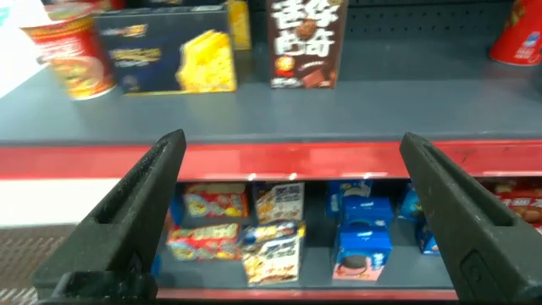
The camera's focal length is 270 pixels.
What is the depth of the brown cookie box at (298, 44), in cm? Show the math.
Physical size ≈ 9.0 cm
Edge pixels: (269, 44), (341, 44)
Apparent size = 341 − 269 = 72 px
Depth = focal length × physical size / apparent size = 270 × 9.0 / 72 = 33.8 cm
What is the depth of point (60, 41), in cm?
32.6
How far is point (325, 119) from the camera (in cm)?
33.2
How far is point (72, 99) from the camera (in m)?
0.390
